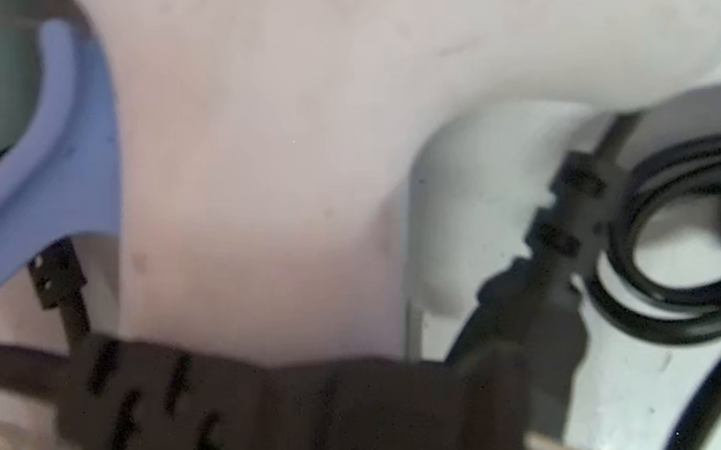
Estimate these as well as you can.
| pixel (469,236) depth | 12.5 cm |
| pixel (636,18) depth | 6.9 cm |
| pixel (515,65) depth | 7.0 cm |
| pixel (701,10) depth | 7.0 cm |
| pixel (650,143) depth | 12.3 cm |
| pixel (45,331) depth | 12.4 cm |
